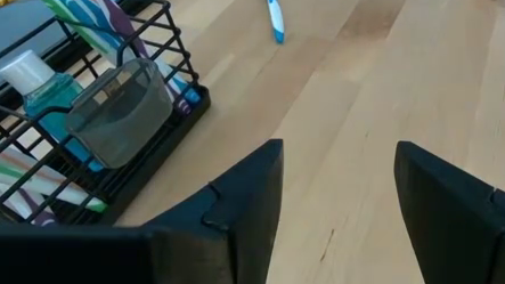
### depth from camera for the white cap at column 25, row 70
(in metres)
0.229 m

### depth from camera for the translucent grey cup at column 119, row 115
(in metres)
0.217 m

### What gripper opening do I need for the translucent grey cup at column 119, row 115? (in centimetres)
6.2 cm

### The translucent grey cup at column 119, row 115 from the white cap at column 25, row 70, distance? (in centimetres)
7.1 cm

